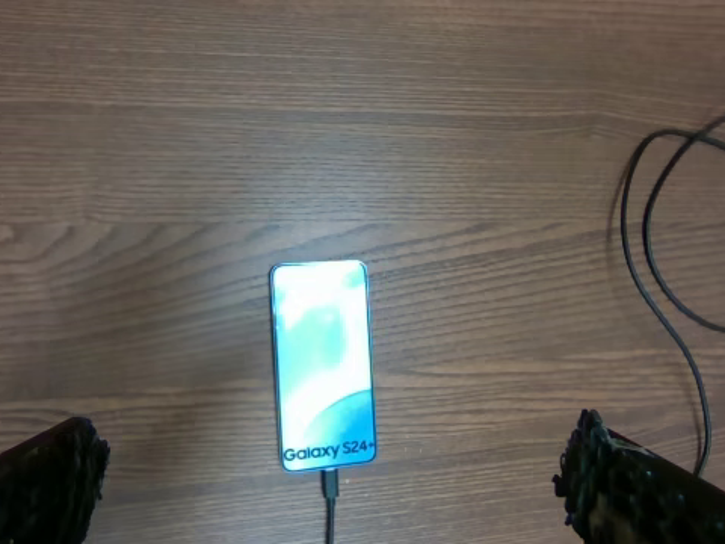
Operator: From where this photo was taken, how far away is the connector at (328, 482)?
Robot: 0.376 metres
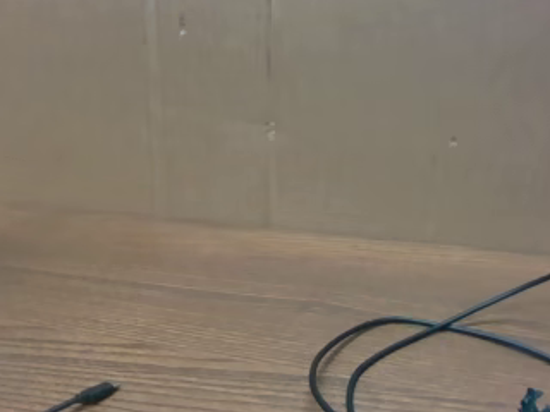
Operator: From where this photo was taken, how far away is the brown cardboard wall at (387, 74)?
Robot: 0.585 metres
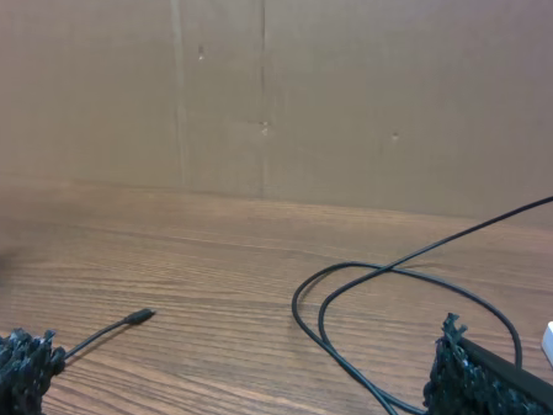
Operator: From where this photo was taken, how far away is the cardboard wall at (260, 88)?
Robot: 0.604 metres
